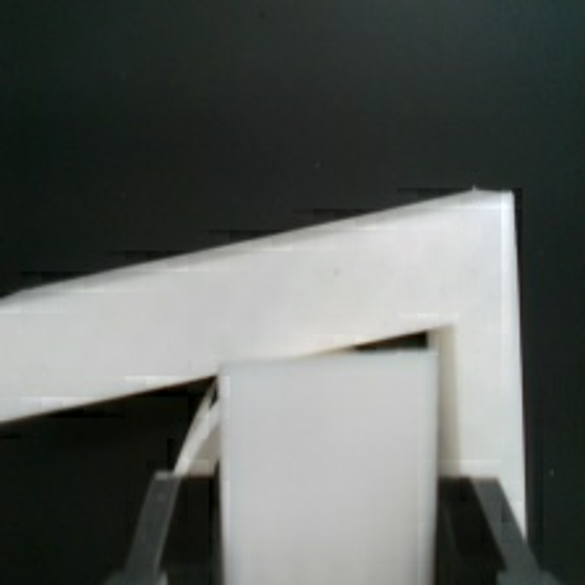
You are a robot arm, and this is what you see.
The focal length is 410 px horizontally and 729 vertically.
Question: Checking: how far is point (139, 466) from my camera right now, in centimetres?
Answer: Looks like 16.5 cm.

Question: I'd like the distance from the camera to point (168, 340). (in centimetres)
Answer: About 13.0 cm from the camera.

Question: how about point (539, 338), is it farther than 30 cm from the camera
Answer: no

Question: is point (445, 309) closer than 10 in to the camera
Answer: yes

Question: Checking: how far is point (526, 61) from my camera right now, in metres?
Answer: About 0.153 m.

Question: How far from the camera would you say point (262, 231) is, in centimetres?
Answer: Depth: 15.8 cm.

